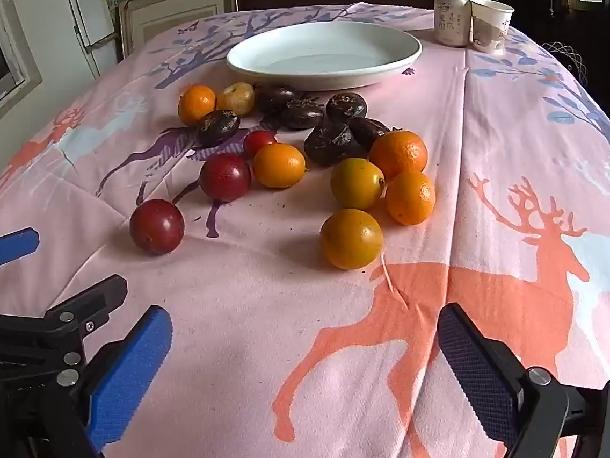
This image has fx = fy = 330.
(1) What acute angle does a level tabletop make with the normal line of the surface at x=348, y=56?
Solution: Approx. 86°.
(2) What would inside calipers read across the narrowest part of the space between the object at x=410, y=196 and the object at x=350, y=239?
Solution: Approx. 28 mm.
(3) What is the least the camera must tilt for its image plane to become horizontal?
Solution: Approx. 44°.
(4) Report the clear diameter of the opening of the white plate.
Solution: Approx. 242 mm.
